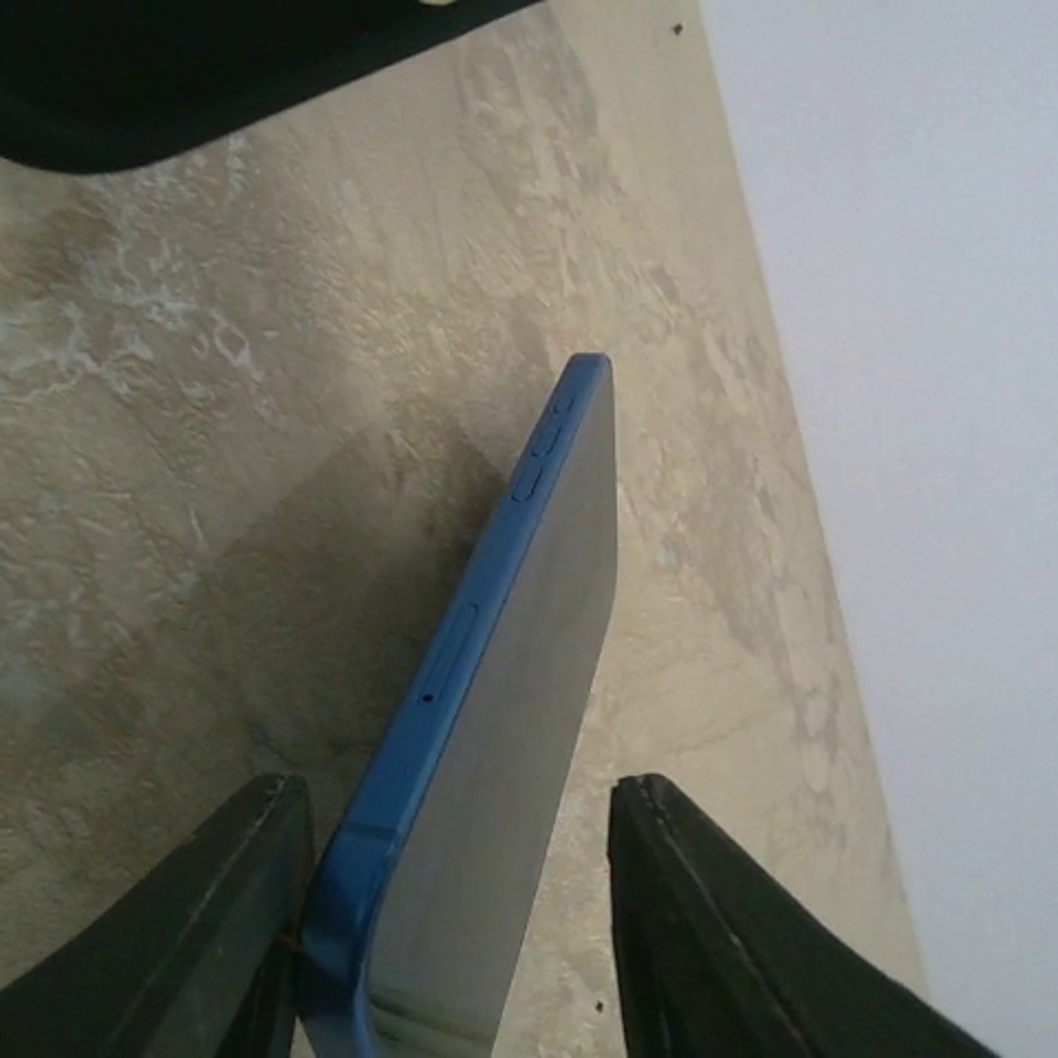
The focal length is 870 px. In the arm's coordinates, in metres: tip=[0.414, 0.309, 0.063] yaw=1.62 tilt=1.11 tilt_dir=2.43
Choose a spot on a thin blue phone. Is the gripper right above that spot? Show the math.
Thin blue phone: at (422, 891)
Spot straight below the gripper: (433, 822)
Gap right in the image ≈ 0.001 m
Gap up in the image ≈ -0.008 m
Image right, in the arm's axes = (cos(yaw), sin(yaw)) = (cos(1.62), sin(1.62)) = (-0.049, 0.999)
Image up, in the arm's axes = (-sin(yaw), cos(yaw)) = (-0.999, -0.049)
Move = gap right × image right + gap up × image up = 0.001 × (-0.049, 0.999) + (-0.008) × (-0.999, -0.049) = (0.008, 0.001) m
Goal = tip + move = (0.414, 0.309) + (0.008, 0.001) = (0.422, 0.310) m
Distance to move = √(0.008² + 0.001²) = 0.008 m
Lined up (within 0.02 m)? 0.008 < 0.02, so yes
